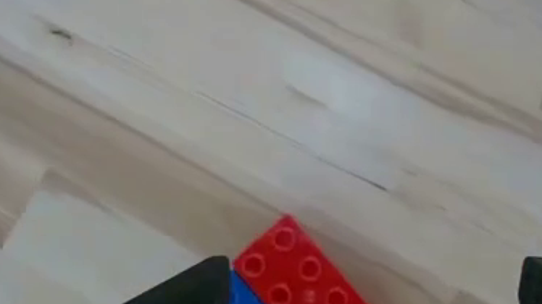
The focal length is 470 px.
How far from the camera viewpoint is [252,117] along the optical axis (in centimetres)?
22.1

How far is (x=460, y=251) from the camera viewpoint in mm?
193

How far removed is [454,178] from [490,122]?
30 mm

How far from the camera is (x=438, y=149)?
0.20m

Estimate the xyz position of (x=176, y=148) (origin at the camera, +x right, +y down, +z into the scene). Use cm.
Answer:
(-4.3, -0.1, 22.5)

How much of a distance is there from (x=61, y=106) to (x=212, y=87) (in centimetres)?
7.3

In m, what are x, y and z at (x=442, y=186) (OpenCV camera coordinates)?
(0.076, 0.015, 0.199)

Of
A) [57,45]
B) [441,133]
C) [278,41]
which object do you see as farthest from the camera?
[57,45]

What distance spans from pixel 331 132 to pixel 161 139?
0.258 ft

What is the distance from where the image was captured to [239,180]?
21.7 centimetres

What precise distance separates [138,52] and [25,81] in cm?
5.7

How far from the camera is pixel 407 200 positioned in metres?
0.20

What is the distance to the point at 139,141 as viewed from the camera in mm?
229

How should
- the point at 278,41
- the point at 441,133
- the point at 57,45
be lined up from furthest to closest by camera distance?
the point at 57,45 → the point at 278,41 → the point at 441,133

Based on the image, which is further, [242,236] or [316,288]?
[242,236]

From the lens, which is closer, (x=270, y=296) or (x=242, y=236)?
(x=270, y=296)

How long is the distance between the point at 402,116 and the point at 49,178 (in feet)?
0.55

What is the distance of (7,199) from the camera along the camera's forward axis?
237mm

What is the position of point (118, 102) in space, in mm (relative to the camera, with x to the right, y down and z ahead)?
(-70, -23, 234)

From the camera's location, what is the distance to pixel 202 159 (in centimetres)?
22.2

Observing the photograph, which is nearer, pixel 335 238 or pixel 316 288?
pixel 316 288

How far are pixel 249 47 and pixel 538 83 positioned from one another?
0.13 metres

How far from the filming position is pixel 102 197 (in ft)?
0.75
